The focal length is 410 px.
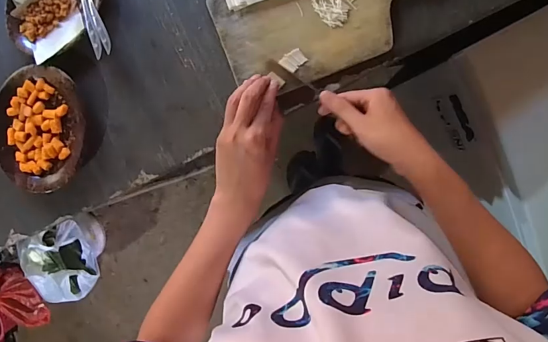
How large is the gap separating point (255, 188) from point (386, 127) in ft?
0.549

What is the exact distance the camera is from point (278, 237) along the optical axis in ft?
1.477

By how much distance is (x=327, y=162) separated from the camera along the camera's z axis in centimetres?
146.7

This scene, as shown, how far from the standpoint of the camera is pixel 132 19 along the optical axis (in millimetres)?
524

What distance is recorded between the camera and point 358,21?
0.494 m

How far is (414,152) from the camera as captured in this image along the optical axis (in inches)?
16.40

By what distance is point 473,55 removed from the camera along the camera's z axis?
0.583 meters

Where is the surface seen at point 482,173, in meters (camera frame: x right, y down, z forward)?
(0.417, 0.016, 0.741)

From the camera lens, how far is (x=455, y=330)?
24.6 cm

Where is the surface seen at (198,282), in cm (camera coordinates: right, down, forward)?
(-9.1, 14.1, 48.9)

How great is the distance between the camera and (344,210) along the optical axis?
455 mm

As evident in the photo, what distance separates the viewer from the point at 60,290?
4.038 ft

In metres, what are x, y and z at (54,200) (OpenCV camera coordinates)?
(-0.334, 0.054, 0.559)
